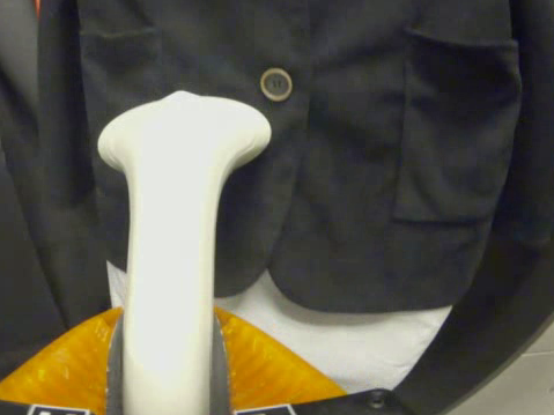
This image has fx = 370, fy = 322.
Need depth of the spot at [211, 362] from the camera. (Unit: centimeters) 10.6
Which has the lower depth value, the spot at [275, 379] or the spot at [316, 325]? spot at [275, 379]
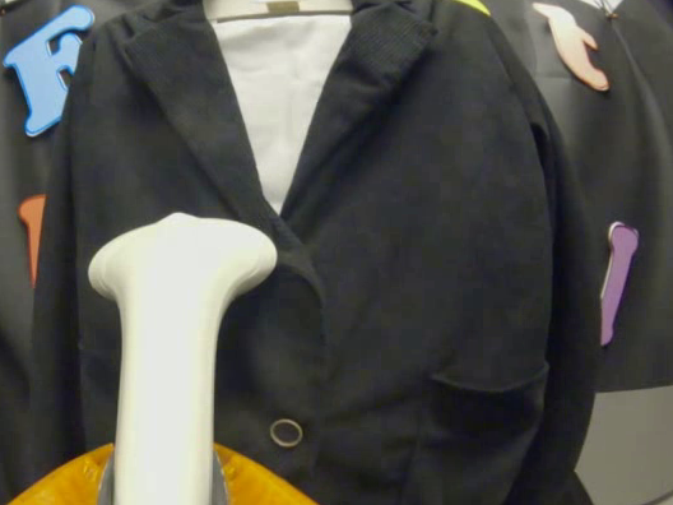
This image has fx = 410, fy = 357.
Need depth of the spot at [448, 211] from the camera. (Unit: centimeters) 26.4
